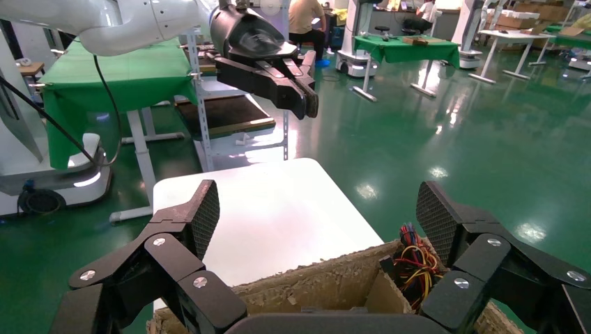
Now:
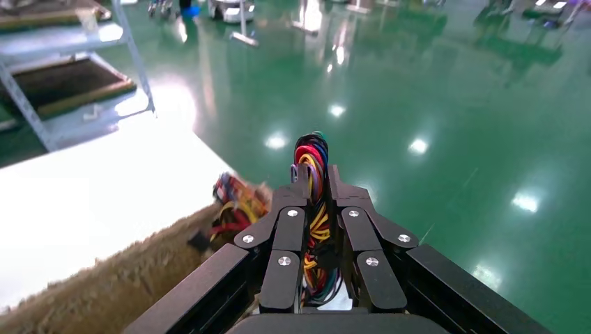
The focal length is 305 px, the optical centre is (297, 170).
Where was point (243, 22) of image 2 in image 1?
[366, 78]
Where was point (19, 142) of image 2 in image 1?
[180, 150]
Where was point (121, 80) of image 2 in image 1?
[266, 116]
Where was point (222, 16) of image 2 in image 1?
[347, 70]
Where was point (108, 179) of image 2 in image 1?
[265, 199]
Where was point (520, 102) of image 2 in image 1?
out of view
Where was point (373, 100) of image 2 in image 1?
[486, 171]
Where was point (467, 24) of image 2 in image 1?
out of view
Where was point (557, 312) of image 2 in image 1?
out of view
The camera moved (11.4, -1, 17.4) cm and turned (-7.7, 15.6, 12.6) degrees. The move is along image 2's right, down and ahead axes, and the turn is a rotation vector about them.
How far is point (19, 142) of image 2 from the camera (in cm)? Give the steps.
Same point in image 1: (180, 150)
Lens distortion: small
With the camera's turn undone = (180, 150) rotated by (7.7, -15.6, -12.6) degrees = (62, 143)
Disparity in x = 62 - 19 = 43 px
Pixels from centre = 62 - 297 = -235 px
Depth = (focal length * move right - pixels from centre * move ahead) / disparity = (305 * 11.4 - (-235) * 17.4) / 43 = (3477 - (-4089)) / 43 = 7566 / 43 = 176.0 cm
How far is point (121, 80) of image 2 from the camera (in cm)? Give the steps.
Same point in image 1: (266, 116)
Lens distortion: small
With the camera's turn undone = (266, 116) rotated by (7.7, -15.6, -12.6) degrees = (158, 86)
Disparity in x = 158 - 121 = 37 px
Pixels from centre = 158 - 297 = -139 px
Depth = (focal length * move right - pixels from centre * move ahead) / disparity = (305 * 11.4 - (-139) * 17.4) / 37 = (3477 - (-2418.6)) / 37 = 5895.6 / 37 = 159.3 cm
